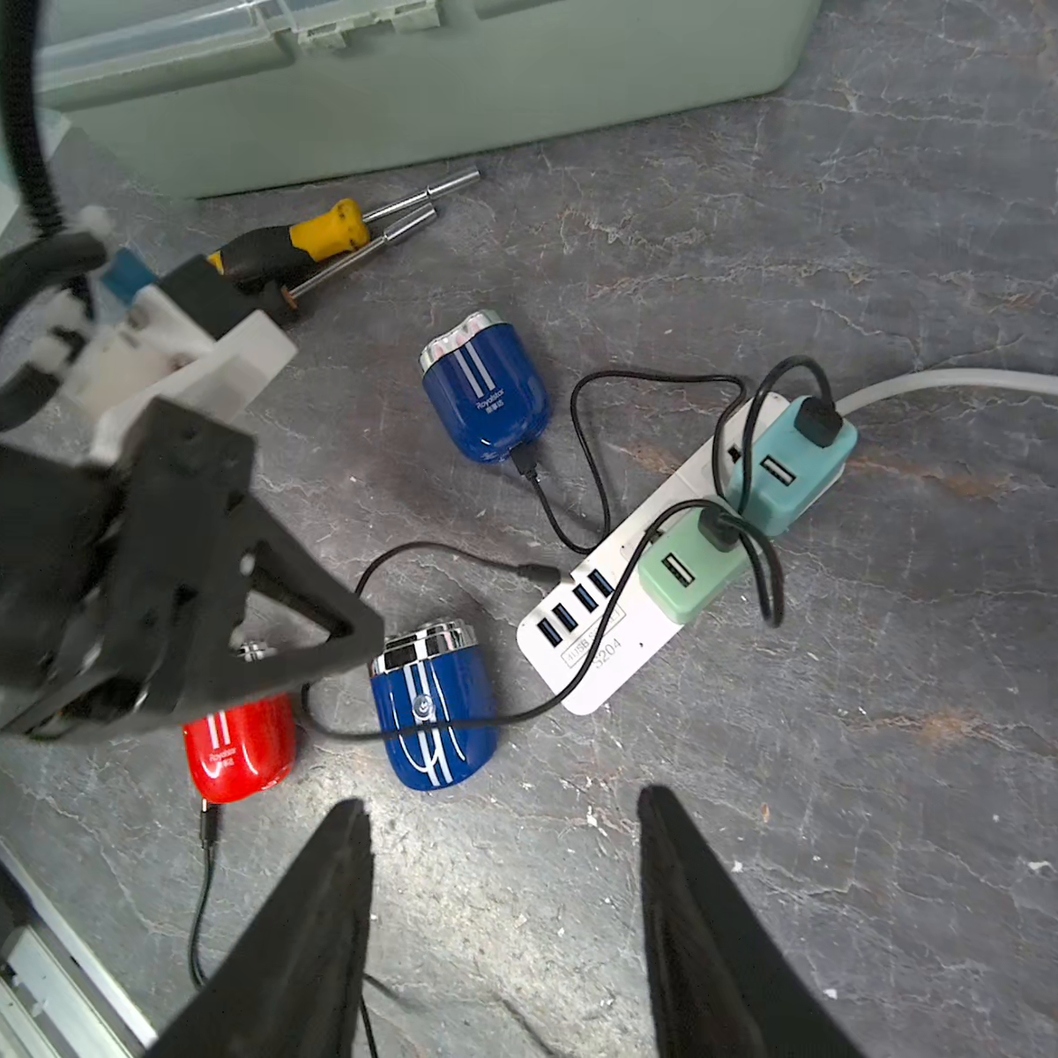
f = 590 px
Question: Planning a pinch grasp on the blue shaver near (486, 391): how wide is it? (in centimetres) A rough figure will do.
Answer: 5 cm.

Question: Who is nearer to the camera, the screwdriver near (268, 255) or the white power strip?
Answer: The white power strip.

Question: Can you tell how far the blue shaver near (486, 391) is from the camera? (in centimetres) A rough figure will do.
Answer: 30 cm.

